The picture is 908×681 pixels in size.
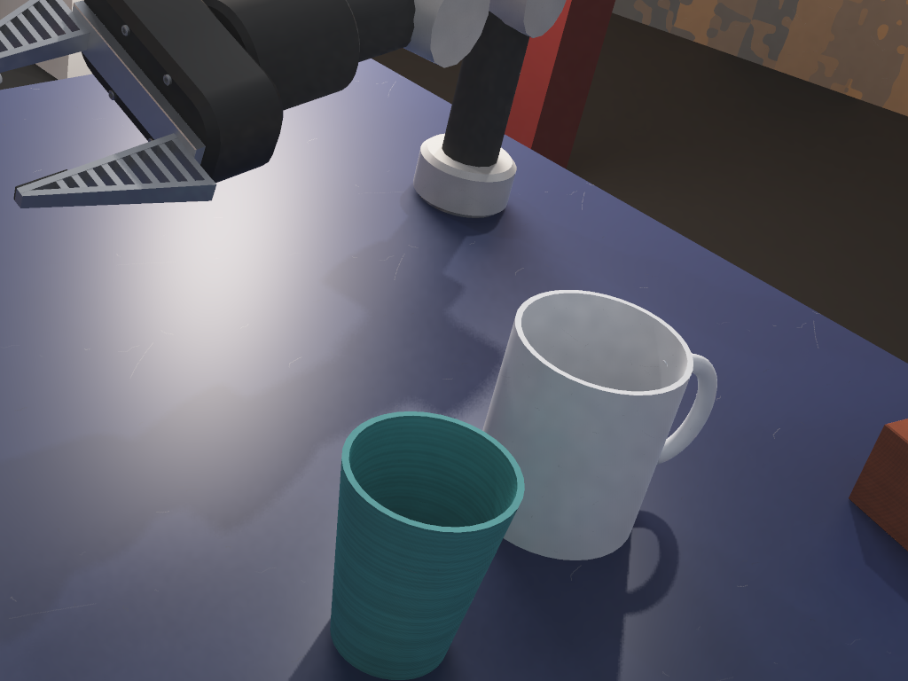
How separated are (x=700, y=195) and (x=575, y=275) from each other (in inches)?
69.08

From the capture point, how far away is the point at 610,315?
68.7 centimetres

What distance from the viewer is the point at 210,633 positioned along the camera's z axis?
0.575 m

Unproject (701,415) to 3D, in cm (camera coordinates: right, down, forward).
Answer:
(13.0, 3.9, 70.3)

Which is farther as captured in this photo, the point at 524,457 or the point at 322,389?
the point at 322,389

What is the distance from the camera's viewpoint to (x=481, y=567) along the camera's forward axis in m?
0.545

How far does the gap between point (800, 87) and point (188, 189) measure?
2.892 meters

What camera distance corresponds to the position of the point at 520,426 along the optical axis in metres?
0.640

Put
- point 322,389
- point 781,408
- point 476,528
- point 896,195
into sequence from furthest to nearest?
point 896,195 → point 781,408 → point 322,389 → point 476,528

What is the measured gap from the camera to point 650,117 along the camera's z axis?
9.481 feet

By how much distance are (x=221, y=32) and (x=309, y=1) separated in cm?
5.4

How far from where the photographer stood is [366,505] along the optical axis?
522mm

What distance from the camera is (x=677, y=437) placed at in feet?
2.333

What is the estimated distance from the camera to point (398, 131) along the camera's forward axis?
3.427ft

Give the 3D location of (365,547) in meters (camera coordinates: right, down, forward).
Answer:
(-0.035, 0.082, 0.534)

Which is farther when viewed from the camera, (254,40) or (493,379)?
(493,379)

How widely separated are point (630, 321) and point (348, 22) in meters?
0.206
